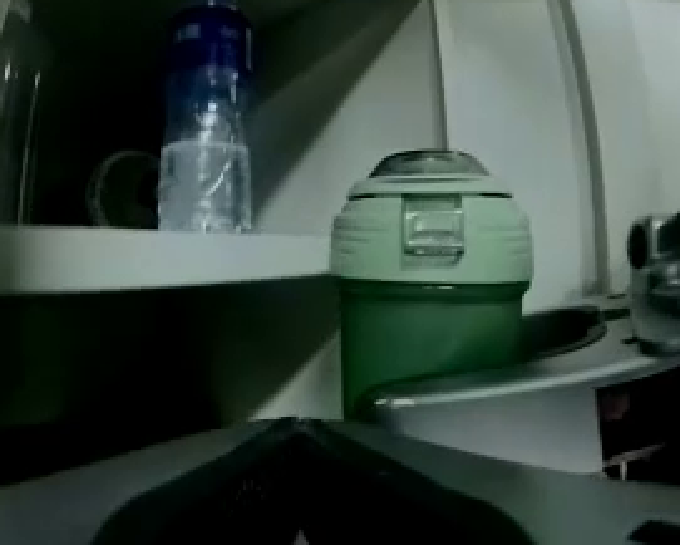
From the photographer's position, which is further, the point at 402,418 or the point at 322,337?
the point at 322,337

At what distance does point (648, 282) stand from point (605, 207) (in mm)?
123

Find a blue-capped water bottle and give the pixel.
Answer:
(209, 124)

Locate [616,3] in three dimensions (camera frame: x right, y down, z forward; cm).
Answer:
(20.4, -18.4, 20.2)

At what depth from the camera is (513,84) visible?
0.772ft

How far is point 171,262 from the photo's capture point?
0.444 feet

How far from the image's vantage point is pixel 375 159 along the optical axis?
11.37 inches

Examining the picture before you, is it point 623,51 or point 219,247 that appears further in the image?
point 623,51

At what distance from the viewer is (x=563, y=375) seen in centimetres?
9.9

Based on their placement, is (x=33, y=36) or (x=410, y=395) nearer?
(x=410, y=395)

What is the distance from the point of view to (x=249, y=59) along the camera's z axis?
0.242m

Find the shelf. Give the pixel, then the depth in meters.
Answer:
(139, 254), 0.124 meters

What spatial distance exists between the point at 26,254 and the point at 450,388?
134mm

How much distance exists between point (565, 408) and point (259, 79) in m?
0.382

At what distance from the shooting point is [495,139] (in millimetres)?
243

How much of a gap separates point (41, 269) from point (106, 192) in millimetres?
204

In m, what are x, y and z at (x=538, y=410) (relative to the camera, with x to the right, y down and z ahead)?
(0.056, 0.040, 0.101)

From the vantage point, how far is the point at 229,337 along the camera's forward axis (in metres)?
0.389

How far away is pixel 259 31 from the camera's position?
1.138 feet

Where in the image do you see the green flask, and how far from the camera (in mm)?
[432, 277], 126 mm
